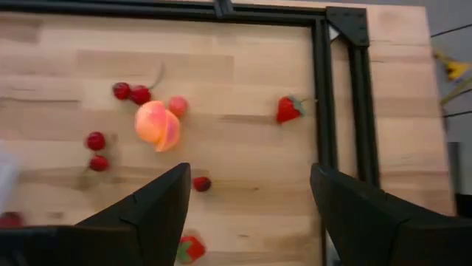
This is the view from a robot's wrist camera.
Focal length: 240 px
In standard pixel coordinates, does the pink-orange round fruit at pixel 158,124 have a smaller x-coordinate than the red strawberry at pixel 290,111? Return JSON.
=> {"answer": "yes"}
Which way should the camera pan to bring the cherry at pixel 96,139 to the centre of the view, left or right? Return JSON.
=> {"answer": "left"}
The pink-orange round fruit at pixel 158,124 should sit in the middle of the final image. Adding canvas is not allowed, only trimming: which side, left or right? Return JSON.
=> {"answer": "right"}
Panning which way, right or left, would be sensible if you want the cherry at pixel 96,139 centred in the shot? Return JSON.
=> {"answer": "left"}
